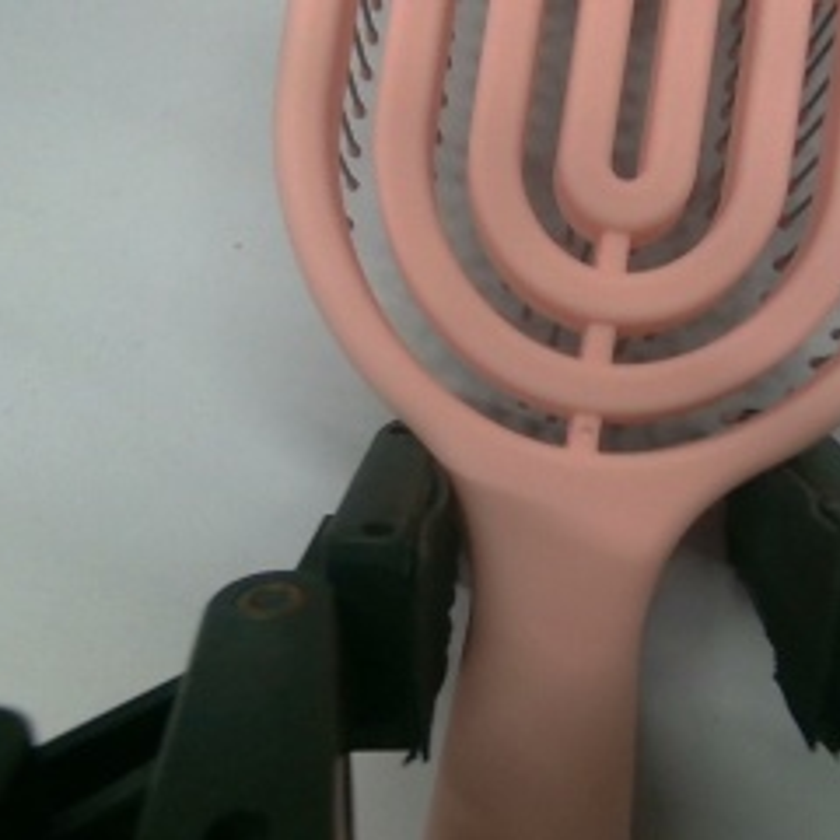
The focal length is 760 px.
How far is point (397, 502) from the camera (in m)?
0.073
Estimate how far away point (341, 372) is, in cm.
11.2
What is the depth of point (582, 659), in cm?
7.8
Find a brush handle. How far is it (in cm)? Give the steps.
Location: (540, 743)
Endpoints: (463, 666), (633, 684)
Span in the image = sqrt((633 - 463)^2 + (684 - 666)^2) = 171 px
Actual span: about 1.8 cm
Distance = focal length * actual span / span in the image = 760 * 1.8 / 171 = 8.0 cm
